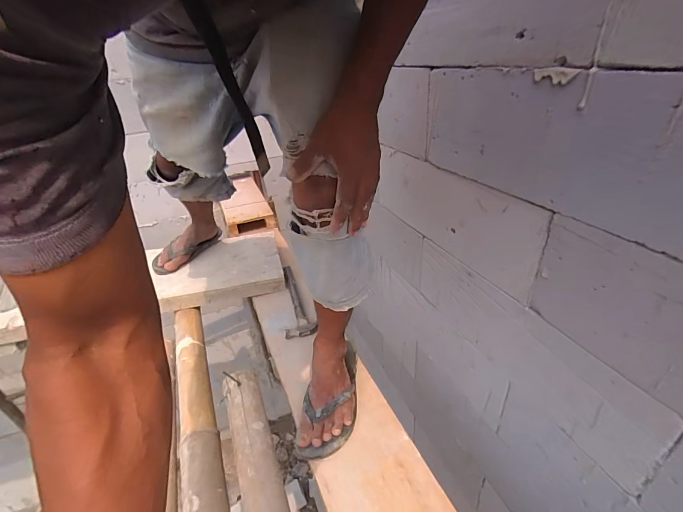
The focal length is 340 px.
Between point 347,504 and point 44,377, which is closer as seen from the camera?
point 44,377

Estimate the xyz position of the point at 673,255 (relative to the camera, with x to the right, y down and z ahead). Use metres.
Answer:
(0.402, 0.000, 0.411)

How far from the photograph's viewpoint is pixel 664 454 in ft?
1.62

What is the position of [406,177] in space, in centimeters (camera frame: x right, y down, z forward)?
(18.4, -22.2, 96.5)

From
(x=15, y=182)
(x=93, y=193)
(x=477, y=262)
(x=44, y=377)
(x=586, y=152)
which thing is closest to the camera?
(x=15, y=182)

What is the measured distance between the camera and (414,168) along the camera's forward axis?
0.91 metres

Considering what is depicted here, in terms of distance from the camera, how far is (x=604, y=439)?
0.58m

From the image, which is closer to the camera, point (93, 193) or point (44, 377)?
point (93, 193)

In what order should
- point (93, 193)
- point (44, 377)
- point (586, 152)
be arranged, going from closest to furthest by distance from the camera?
1. point (93, 193)
2. point (44, 377)
3. point (586, 152)

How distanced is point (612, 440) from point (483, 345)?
29.4 cm

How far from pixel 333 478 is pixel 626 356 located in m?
0.51

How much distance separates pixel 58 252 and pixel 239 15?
0.34 meters

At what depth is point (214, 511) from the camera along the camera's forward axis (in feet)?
1.81

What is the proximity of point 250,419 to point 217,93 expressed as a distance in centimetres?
58.5

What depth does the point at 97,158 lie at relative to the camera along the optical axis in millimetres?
184

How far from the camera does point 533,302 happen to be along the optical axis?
25.45 inches

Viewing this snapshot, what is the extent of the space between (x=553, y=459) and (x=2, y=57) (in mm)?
955

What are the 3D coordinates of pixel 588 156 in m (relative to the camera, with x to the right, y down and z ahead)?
(0.343, -0.138, 0.472)

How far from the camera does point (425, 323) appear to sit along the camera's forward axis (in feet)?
3.58

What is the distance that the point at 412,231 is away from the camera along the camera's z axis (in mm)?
998

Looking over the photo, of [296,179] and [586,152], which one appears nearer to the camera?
[296,179]

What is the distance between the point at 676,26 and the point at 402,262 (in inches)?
31.45

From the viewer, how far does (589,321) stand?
0.55 meters
